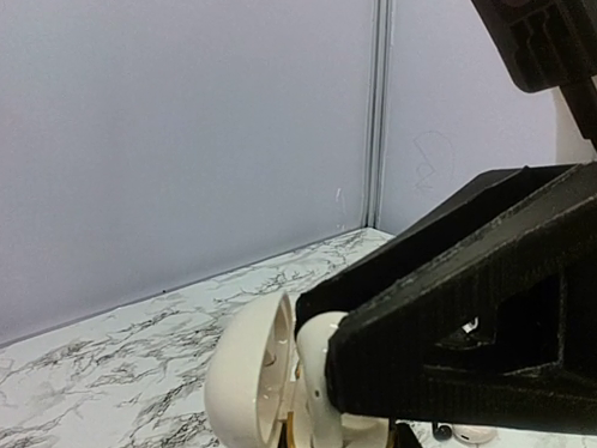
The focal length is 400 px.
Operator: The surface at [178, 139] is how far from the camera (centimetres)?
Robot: Depth: 63.4 centimetres.
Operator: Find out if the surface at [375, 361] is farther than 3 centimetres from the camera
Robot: Yep
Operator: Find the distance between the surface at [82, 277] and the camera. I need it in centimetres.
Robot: 57.0 centimetres or so.
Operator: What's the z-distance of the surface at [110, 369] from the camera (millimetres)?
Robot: I'd say 452 millimetres.
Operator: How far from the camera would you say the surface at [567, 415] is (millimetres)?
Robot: 65 millimetres from the camera.
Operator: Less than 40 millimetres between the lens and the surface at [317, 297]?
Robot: Nope
